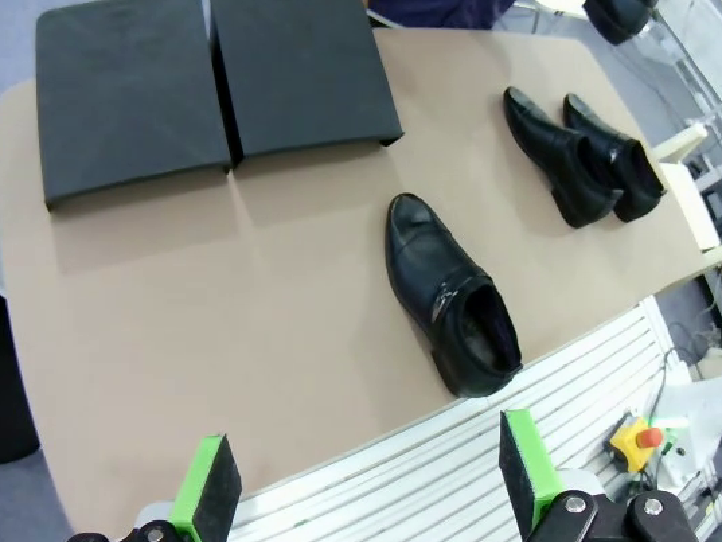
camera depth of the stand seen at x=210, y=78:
21 in.
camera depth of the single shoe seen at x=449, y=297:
21 in.
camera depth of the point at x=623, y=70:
100 in.
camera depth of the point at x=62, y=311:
18 in.
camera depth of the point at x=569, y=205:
29 in.
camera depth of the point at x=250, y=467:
19 in.
